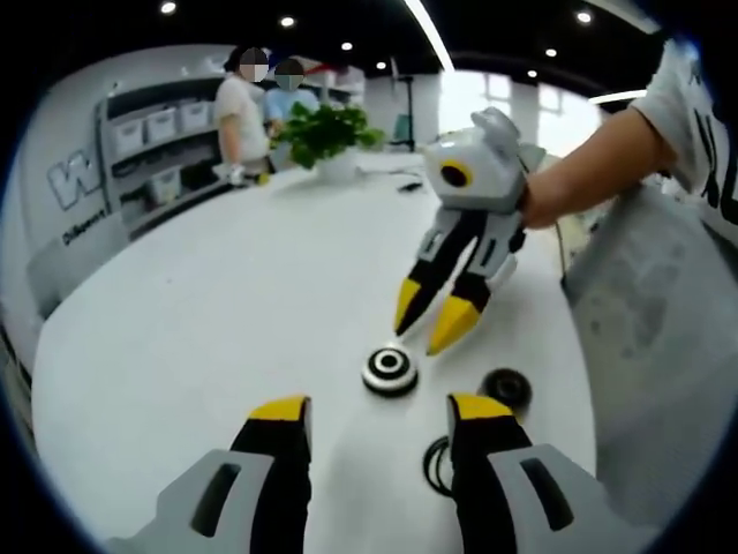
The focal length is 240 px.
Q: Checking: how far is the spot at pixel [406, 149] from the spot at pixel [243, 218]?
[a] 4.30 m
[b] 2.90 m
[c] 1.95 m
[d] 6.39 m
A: [c]
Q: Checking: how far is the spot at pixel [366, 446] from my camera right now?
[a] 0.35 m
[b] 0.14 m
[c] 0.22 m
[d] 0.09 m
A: [b]
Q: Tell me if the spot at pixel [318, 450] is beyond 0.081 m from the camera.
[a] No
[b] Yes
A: [b]
